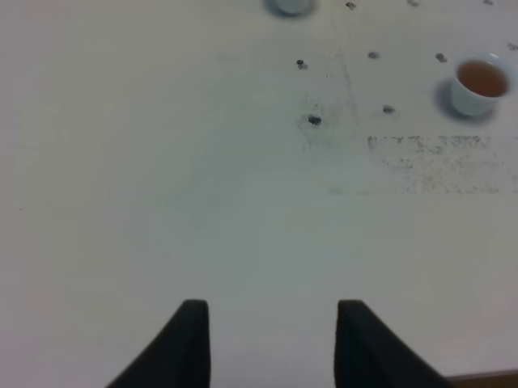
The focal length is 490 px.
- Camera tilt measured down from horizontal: 59 degrees
